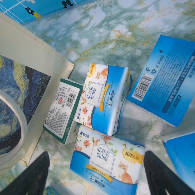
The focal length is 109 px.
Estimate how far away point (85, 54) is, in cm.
35.1
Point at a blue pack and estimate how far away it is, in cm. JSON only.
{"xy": [171, 79], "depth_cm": 18.0}
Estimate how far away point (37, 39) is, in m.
0.239
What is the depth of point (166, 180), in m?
0.066
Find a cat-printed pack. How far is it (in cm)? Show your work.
Pixel: (107, 160)
Edges: (73, 152), (139, 174)
Size in the image = sqrt((139 - 73)^2 + (174 - 152)^2) = 70 px
Real size: about 12.6 cm
Depth = focal length * real size / size in the image = 109 * 12.6 / 70 = 19.6 cm
